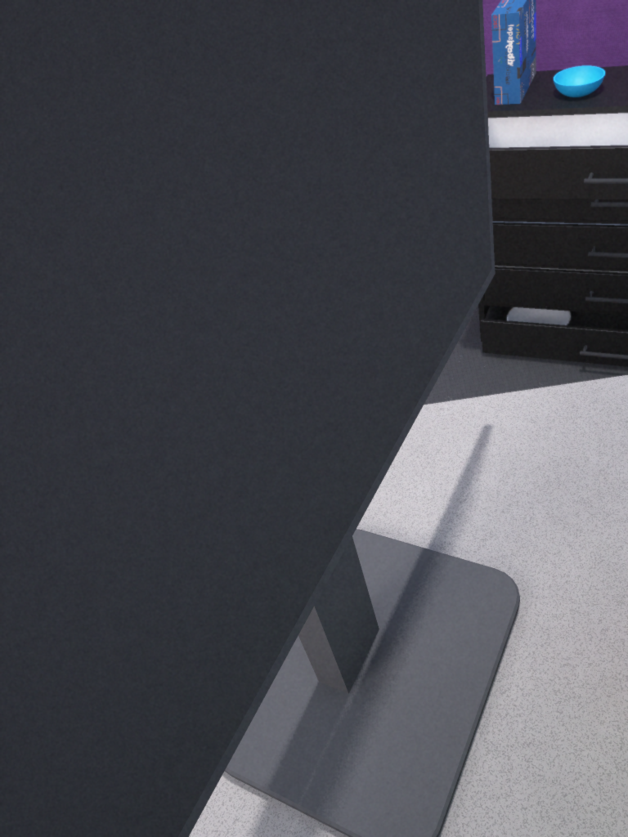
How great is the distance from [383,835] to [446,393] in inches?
66.30

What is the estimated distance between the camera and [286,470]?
1.178 ft

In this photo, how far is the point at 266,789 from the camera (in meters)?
0.490

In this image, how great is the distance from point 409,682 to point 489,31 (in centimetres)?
286.4

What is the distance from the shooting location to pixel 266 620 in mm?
371

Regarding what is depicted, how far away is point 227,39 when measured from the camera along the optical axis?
260 millimetres

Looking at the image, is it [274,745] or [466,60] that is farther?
[274,745]

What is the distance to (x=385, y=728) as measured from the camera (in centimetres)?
50.2

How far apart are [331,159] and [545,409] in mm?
430

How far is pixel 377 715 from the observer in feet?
1.671

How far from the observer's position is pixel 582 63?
272.2cm

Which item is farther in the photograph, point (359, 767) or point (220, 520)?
point (359, 767)

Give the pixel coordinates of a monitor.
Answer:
[234,409]

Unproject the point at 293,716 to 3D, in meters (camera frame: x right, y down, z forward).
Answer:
(-0.015, 0.215, 0.522)

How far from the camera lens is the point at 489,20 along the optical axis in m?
2.743

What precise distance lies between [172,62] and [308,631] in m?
0.353

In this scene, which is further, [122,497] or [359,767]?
[359,767]

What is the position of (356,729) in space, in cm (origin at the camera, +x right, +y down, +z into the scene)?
(2.9, 21.7, 50.6)
